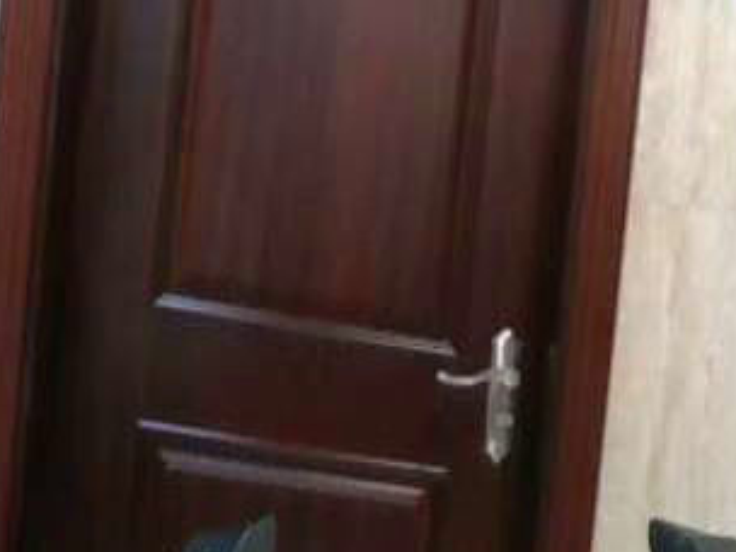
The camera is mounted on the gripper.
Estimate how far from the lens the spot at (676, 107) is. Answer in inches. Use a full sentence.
Relative to the camera, the spot at (676, 107) sits at a depth of 41.2 inches.
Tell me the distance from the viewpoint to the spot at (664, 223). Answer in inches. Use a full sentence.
From the look of it, the spot at (664, 223) is 41.2 inches from the camera.
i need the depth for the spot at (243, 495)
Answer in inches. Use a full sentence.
The depth of the spot at (243, 495) is 44.1 inches.
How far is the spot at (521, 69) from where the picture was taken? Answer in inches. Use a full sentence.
The z-distance from the camera to the spot at (521, 69) is 44.7 inches.
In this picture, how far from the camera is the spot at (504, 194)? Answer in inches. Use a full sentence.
Seen from the camera, the spot at (504, 194) lies at a depth of 44.7 inches.
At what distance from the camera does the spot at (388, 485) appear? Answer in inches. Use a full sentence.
The image puts the spot at (388, 485) at a depth of 44.3 inches.
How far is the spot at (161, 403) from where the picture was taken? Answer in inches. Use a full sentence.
The estimated depth of the spot at (161, 403) from the camera is 44.0 inches.
